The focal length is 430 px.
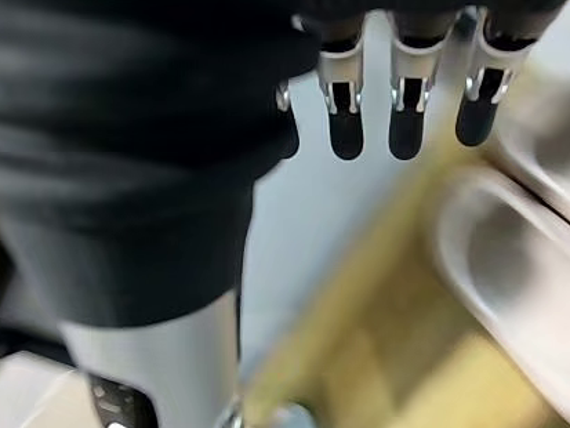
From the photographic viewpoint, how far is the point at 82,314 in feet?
0.20

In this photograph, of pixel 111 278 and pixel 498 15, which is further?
pixel 498 15

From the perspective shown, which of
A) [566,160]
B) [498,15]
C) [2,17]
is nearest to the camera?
[2,17]

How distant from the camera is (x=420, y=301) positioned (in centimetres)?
47.7

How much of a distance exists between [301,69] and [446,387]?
0.39 m

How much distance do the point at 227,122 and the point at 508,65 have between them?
12.2cm

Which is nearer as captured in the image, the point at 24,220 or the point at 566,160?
the point at 24,220

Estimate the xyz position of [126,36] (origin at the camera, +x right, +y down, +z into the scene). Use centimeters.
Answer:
(-1.7, -1.9, 4.9)

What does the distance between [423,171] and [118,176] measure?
16.39 inches

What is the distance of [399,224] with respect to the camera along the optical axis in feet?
1.51

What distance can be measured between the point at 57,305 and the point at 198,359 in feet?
0.07

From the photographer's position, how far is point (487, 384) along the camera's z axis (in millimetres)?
345

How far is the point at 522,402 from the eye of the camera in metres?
0.31

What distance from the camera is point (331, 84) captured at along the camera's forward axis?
0.493 feet

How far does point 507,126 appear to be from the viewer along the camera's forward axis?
1.222 feet

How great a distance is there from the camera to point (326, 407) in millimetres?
512

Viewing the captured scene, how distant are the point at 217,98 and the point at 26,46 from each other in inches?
0.79

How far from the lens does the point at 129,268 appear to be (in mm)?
57

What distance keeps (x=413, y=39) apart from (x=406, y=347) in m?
0.39

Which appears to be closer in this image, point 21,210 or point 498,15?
point 21,210

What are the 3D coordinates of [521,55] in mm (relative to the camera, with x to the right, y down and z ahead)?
(73, -49, 133)

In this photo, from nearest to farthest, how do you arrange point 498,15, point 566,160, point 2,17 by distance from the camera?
point 2,17 < point 498,15 < point 566,160

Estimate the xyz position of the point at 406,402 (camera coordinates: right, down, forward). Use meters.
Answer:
(0.120, 0.187, 0.412)
